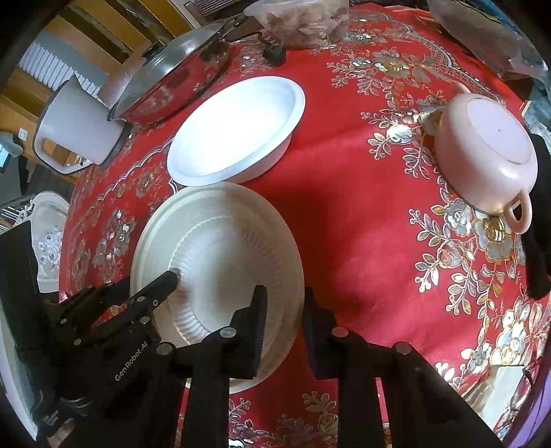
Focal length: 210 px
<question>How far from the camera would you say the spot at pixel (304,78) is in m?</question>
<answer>0.202 m</answer>
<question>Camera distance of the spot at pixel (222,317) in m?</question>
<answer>0.161 m</answer>
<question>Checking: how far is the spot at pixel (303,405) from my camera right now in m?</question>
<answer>0.122 m</answer>
